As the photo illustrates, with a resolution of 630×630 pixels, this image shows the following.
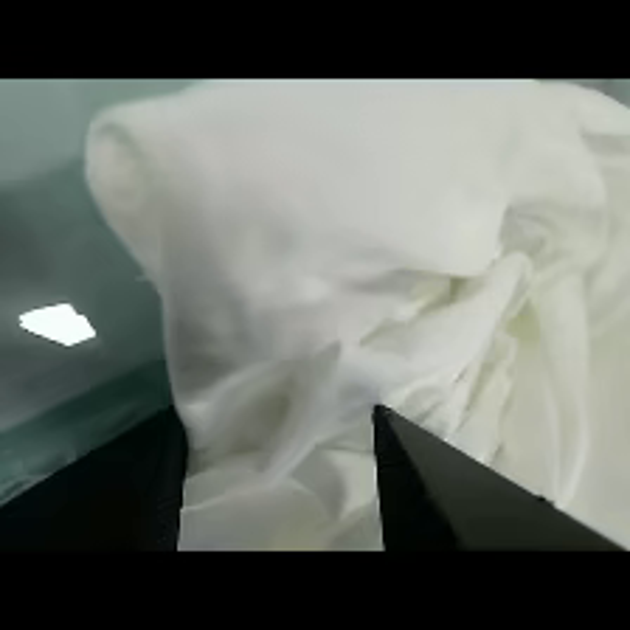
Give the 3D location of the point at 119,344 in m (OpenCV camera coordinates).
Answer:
(-0.041, 0.004, 0.158)

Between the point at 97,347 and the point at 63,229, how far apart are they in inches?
1.24

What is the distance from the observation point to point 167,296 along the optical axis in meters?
0.162

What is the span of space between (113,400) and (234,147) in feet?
0.222

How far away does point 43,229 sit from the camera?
0.429ft

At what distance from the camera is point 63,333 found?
146 mm

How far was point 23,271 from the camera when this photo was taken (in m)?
0.132

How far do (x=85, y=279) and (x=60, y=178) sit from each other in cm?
2.4

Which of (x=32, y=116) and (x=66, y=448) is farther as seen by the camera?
(x=66, y=448)

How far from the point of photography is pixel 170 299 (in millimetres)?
162

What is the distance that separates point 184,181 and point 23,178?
0.123 feet

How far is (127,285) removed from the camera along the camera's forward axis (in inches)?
5.99

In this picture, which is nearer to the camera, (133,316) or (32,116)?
(32,116)

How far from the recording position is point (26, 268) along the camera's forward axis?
0.132 meters

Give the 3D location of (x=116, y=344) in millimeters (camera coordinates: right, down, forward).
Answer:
(-41, 4, 158)

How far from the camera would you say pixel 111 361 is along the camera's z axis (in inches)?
6.25

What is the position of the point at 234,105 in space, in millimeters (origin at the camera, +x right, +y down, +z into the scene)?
(-13, -50, 153)

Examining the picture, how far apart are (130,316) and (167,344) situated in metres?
0.014

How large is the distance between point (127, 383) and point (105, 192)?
50mm

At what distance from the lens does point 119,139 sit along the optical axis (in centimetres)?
13.5

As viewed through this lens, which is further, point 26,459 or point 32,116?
point 26,459
